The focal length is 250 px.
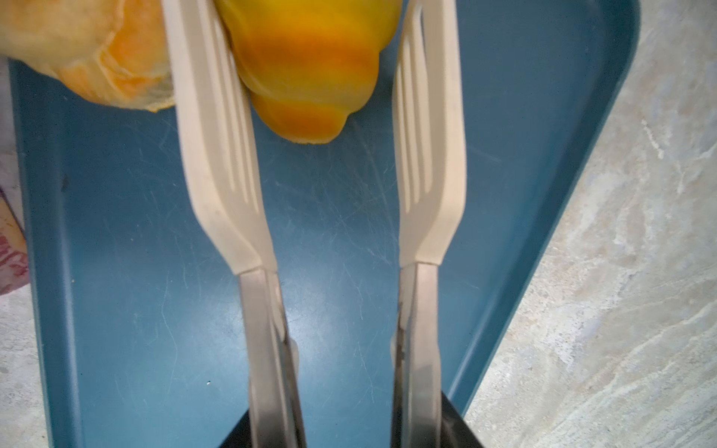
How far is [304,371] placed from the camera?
16.9cm

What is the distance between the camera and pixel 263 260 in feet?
0.22

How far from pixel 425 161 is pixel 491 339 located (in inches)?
5.65

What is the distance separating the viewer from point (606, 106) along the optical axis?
0.12 meters

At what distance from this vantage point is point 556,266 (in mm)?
162

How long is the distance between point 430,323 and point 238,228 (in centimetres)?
5.6

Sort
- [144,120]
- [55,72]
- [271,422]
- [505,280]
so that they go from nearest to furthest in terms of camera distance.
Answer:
[271,422], [55,72], [144,120], [505,280]

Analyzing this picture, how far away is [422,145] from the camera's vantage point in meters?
0.07

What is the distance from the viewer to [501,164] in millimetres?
136

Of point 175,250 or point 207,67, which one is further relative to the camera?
point 175,250

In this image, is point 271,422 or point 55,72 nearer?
point 271,422

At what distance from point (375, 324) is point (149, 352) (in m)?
0.14

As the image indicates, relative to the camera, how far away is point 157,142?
12.5 centimetres

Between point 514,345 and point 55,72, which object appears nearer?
point 55,72

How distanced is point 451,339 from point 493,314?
0.03 m

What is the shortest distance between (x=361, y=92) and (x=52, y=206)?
0.17 meters

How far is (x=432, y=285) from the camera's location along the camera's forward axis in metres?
0.07

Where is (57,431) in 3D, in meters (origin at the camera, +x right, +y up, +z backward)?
(-0.194, -0.119, -0.168)

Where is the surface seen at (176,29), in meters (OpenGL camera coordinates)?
(-0.039, 0.046, -0.058)

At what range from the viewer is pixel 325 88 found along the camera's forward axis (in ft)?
0.28

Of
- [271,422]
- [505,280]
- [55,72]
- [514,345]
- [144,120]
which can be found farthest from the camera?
[514,345]

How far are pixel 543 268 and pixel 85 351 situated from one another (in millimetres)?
297

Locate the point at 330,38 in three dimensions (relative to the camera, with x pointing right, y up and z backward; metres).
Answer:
(-0.005, 0.059, -0.078)
